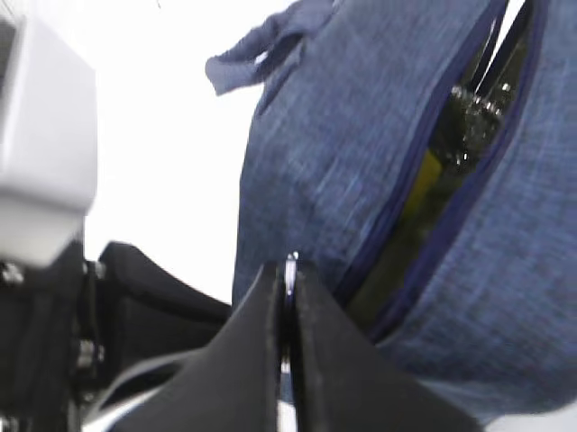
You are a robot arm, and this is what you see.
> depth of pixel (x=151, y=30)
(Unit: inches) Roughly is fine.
25 inches.
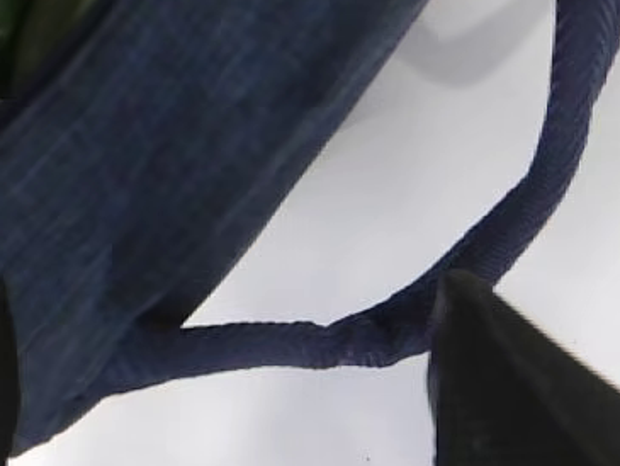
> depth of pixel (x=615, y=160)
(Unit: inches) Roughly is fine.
10 inches.
